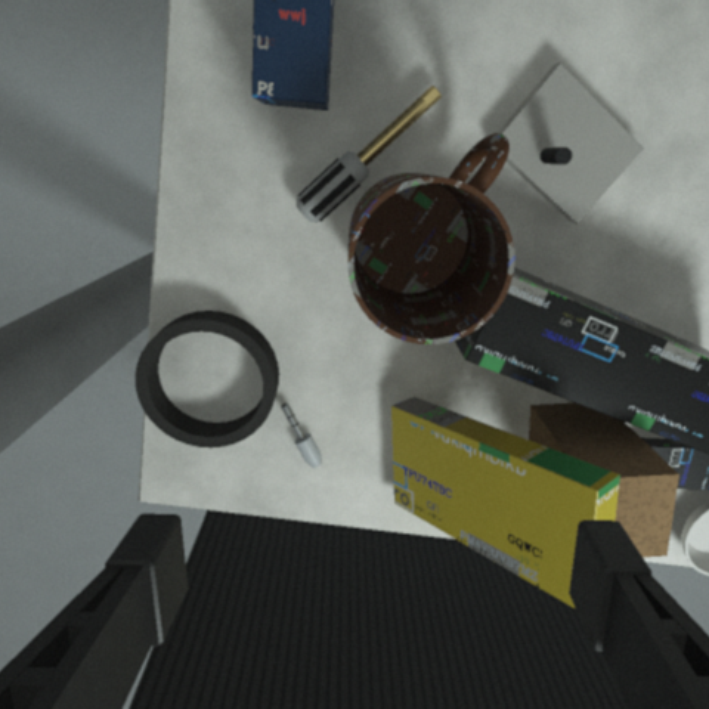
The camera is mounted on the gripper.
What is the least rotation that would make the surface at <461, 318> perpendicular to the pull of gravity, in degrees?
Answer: 90
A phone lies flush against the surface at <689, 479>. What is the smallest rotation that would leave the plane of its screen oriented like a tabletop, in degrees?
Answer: 0
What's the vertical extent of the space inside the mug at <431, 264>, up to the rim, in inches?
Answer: 4.1
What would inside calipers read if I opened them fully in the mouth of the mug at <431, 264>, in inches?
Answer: 3.1
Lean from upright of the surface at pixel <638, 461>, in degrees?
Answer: 0
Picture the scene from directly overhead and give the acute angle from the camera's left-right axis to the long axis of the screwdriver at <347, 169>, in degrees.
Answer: 42
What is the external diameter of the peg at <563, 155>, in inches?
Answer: 0.4
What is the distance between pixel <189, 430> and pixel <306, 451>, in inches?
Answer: 3.3
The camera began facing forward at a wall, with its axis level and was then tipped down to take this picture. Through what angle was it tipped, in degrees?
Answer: 71
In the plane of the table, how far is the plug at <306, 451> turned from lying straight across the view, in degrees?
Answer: 65
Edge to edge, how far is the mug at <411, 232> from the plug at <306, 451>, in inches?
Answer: 4.1
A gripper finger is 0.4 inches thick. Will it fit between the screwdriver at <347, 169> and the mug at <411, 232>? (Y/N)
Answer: N.
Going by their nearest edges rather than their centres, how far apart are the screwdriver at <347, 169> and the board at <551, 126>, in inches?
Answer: 1.7
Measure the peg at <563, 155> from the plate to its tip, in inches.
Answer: 1.2
